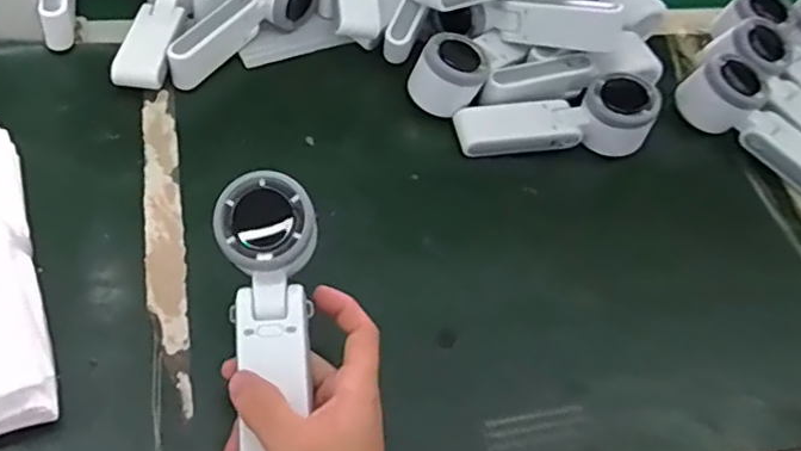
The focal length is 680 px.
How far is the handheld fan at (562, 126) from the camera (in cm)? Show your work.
Opposite edges: (453, 116), (658, 116)
True size ≈ 17.7 cm
Apparent size = 658 − 453 = 205 px
Depth = focal length × true size / apparent size = 680 × 17.7 / 205 = 58.7 cm
